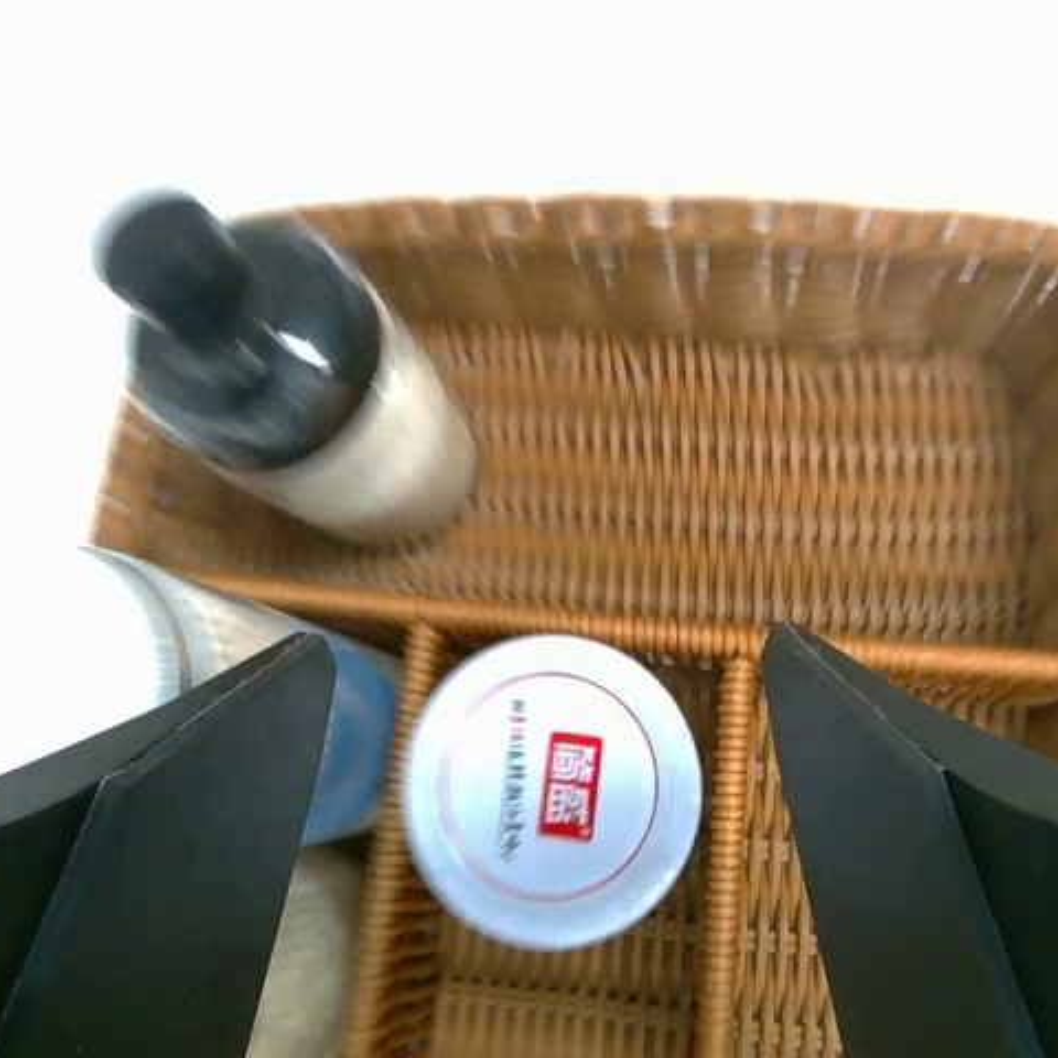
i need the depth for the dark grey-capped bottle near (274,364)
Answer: 19.0 cm.
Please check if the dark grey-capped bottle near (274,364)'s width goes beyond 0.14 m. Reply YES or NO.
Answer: NO.
